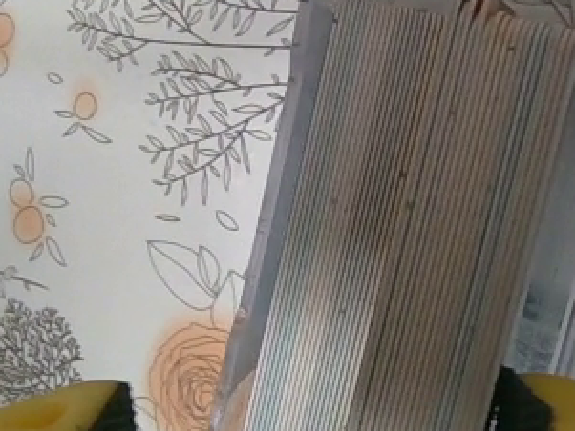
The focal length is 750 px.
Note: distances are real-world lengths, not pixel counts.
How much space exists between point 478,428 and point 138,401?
5.34 inches

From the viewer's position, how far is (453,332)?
101mm

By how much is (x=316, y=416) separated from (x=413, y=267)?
0.104ft

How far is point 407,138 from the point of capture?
0.343 feet

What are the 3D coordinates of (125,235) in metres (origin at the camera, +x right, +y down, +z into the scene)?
(-0.045, 0.005, 0.212)

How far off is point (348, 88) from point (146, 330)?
0.124 m

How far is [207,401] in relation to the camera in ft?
0.672

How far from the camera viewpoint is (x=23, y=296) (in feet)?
0.766

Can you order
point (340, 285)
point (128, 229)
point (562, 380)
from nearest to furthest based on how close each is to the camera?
point (562, 380) < point (340, 285) < point (128, 229)

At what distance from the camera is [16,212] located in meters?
0.232

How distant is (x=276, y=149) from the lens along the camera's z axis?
0.611ft

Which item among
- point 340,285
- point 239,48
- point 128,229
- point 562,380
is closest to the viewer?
point 562,380

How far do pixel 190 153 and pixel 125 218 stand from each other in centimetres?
2.9

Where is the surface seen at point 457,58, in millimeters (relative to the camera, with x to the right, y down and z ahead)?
(23, -21, 97)

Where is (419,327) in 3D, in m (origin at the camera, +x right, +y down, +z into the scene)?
(0.018, 0.015, 0.103)

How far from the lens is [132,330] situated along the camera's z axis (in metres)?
0.214

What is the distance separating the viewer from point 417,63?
0.335 feet

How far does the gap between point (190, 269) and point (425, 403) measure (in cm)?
11.0

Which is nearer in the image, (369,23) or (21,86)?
(369,23)

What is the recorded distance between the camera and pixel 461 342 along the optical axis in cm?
10.0

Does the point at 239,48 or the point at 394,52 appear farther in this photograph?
the point at 239,48

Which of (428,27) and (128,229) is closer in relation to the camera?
(428,27)

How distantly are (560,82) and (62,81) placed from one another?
16.5cm
